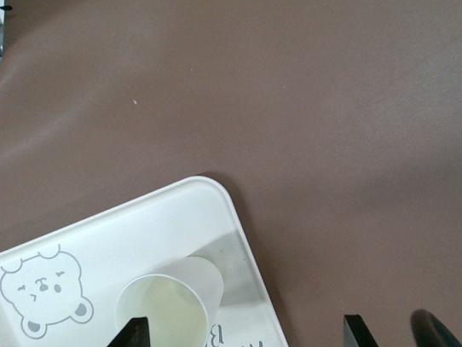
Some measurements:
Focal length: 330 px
If the robot's other arm moved the cup seen at x=179, y=297 into line with this gripper, toward which side of the image would it move it?
[A] right
[B] left
A
Does the distance from the fingertips to the tray seen at x=79, y=265, in a straight line, come to more than 60 cm?
[A] No
[B] Yes
A
